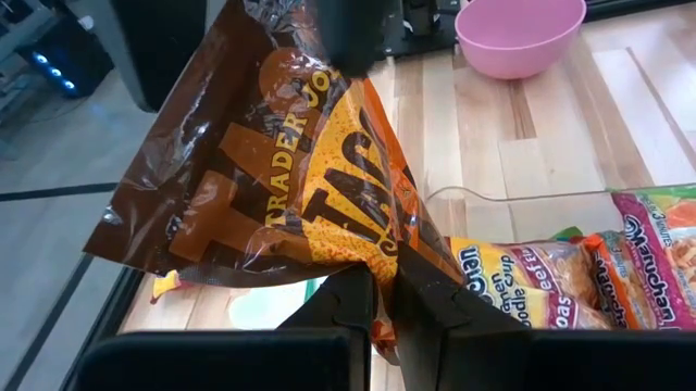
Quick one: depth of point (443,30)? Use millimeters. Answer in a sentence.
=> Point (443,30) sits 555 millimeters from the camera.
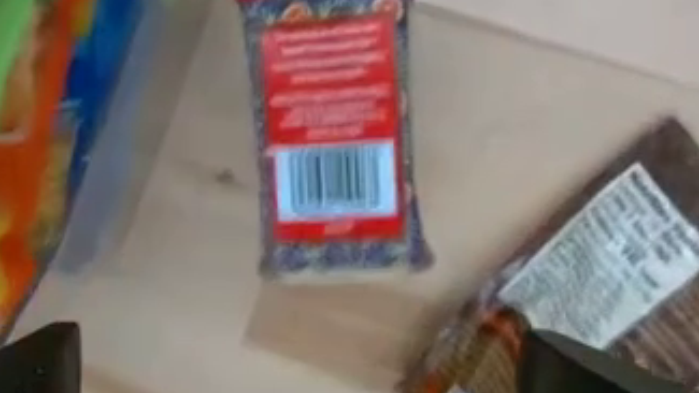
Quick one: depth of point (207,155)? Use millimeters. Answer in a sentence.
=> Point (207,155) sits 248 millimeters from the camera.
